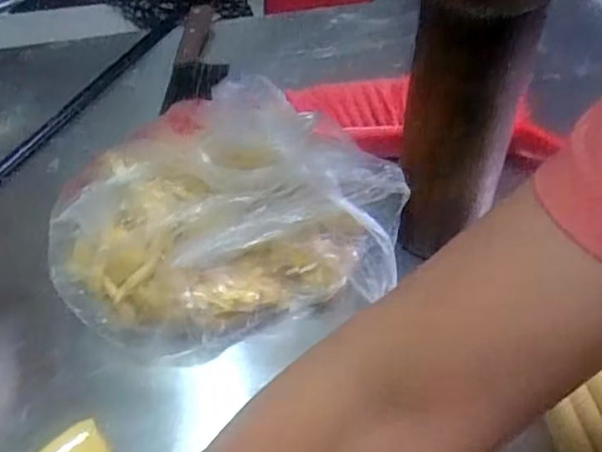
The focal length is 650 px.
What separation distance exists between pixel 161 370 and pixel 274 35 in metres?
0.49

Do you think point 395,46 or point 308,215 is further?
point 395,46

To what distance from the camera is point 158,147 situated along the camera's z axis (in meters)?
0.54

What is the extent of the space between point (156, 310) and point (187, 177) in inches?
4.53

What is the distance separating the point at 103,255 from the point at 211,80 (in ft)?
1.11

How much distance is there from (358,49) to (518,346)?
25.66 inches

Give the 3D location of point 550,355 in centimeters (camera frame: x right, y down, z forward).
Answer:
(8.7, 4.6, 24.2)

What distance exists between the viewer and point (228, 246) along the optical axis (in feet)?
1.56

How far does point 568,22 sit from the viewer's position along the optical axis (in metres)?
0.72

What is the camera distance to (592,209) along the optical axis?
0.23 metres

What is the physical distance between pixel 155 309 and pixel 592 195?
0.35 m

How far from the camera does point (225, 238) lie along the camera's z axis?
474 millimetres

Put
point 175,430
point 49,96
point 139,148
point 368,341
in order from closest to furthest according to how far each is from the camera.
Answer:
point 368,341 < point 175,430 < point 139,148 < point 49,96

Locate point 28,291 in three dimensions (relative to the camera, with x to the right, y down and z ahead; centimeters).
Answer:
(-25.6, 6.2, 58.4)

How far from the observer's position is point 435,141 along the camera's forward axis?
1.629 feet

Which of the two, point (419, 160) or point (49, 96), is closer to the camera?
point (419, 160)

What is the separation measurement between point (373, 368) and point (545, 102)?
610 mm

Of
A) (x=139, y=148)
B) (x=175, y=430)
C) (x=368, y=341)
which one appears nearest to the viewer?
(x=368, y=341)

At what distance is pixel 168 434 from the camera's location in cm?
47.7

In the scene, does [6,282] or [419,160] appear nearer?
[419,160]

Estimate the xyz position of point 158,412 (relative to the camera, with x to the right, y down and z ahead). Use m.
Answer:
(-0.110, 0.143, 0.490)

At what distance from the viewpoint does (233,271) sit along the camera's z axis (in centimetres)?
51.5

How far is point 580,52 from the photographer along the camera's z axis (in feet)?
2.47
